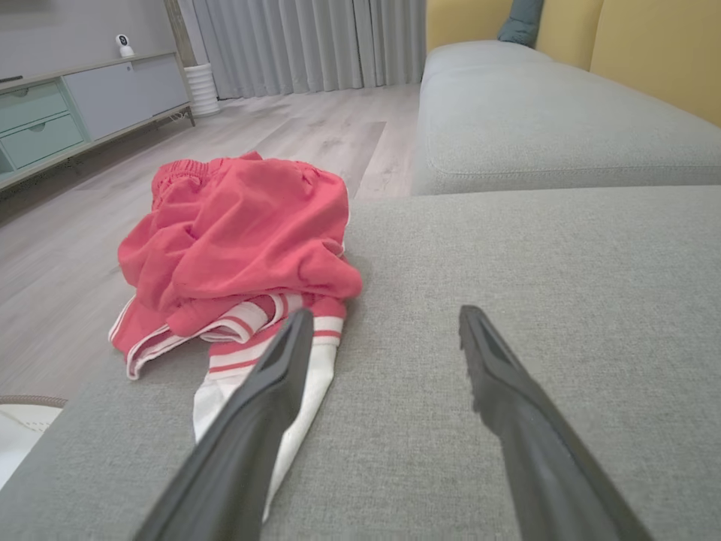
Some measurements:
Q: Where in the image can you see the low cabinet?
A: (16, 113)
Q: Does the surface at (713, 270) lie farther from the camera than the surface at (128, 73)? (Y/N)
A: N
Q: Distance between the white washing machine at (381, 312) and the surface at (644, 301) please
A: Can't see any white washing machine
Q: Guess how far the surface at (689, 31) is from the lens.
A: 75.4 cm
